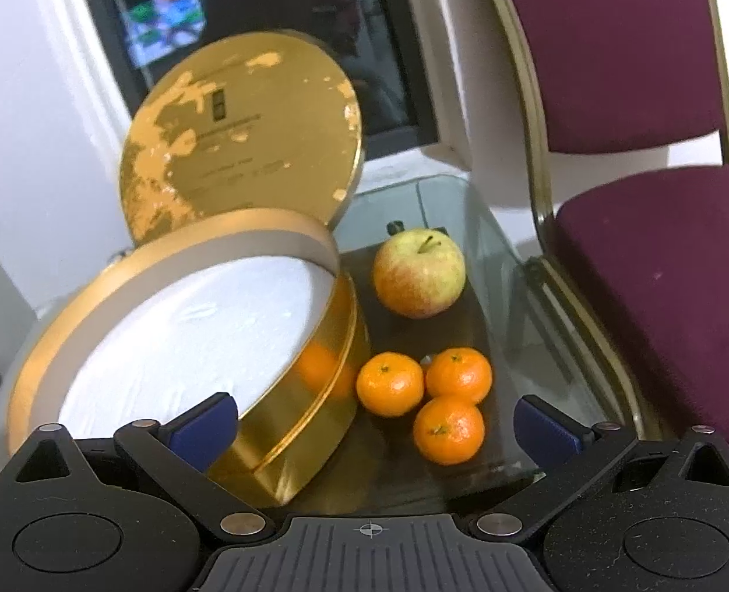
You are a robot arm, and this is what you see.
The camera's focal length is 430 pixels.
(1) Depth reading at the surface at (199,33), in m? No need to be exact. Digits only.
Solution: 0.56
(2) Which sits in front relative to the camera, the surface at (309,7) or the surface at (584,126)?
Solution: surface at (584,126)
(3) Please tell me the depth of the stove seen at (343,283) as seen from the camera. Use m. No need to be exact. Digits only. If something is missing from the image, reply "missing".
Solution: missing
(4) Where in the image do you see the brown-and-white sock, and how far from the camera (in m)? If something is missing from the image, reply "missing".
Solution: missing
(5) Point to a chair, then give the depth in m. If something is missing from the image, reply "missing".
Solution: (676,259), 0.34 m
